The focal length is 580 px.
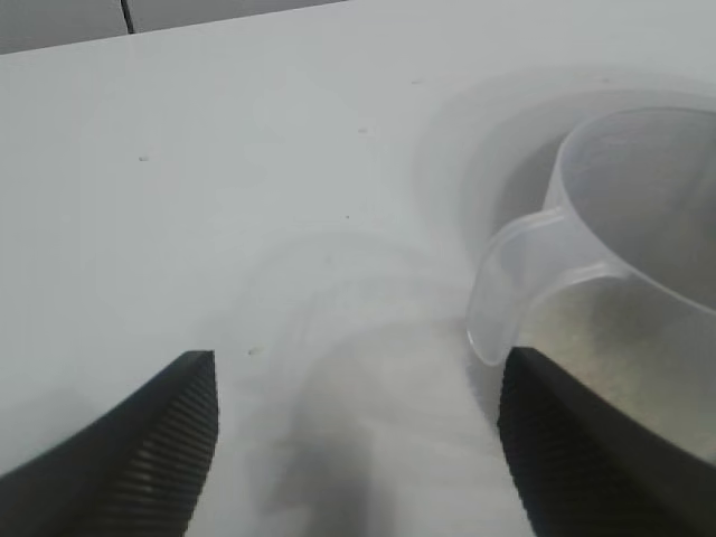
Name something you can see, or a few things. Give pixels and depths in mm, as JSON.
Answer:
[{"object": "scoop", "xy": [639, 256], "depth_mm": 231}]

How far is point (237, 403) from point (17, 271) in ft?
0.340

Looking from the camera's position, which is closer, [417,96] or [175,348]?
[175,348]

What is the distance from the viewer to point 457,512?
16.2cm

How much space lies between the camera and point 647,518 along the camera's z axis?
67mm

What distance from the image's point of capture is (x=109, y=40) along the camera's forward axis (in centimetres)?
33.9

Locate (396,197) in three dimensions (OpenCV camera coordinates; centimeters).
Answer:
(1.4, -2.5, 25.4)

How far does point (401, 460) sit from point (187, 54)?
0.862 ft

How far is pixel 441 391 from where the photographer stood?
0.618ft

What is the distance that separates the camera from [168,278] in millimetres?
218

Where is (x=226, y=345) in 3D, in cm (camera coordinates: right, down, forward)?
(-4.7, 3.1, 19.8)

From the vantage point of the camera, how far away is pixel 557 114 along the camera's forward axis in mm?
304

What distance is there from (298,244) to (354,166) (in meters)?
0.056

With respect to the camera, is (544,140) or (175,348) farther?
(544,140)

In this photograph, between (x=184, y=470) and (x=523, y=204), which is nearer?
(x=184, y=470)

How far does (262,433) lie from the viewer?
17.6 cm

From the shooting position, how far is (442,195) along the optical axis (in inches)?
10.08

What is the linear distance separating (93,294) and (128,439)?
0.142 m
